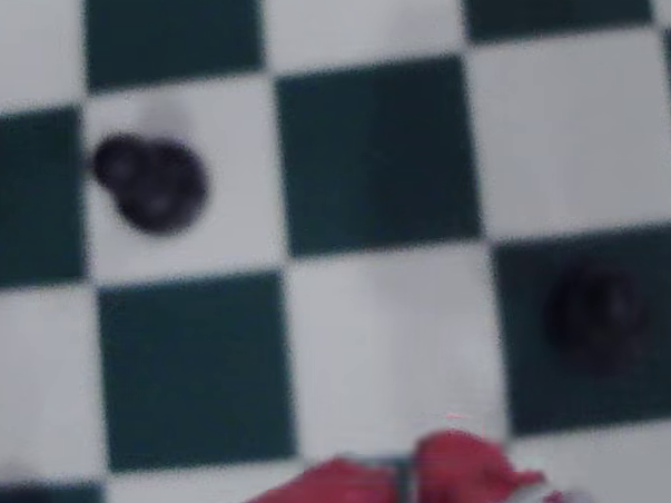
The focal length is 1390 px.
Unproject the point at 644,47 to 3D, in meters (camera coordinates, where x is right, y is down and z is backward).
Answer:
(0.058, -0.038, -0.252)

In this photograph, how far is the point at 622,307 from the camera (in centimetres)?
21.9

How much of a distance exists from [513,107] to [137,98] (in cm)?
7.2

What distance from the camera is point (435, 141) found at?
10.03 inches

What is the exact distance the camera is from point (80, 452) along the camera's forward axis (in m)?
0.255

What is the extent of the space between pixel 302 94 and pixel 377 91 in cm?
1.4

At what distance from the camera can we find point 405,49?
25.9 cm

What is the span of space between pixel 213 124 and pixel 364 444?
67 millimetres

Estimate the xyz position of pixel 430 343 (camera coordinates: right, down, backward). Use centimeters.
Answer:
(1.7, 1.7, -24.9)

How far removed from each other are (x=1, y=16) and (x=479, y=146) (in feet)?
0.330

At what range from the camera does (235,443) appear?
0.823 ft

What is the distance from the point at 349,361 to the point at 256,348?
0.017m

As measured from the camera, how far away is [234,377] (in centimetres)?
25.3

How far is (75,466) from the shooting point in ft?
0.834

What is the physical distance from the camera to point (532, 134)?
0.252m

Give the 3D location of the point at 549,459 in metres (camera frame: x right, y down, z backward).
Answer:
(0.038, 0.037, -0.242)

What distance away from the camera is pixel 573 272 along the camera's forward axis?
0.810 ft

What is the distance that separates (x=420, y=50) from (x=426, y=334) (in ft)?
0.177
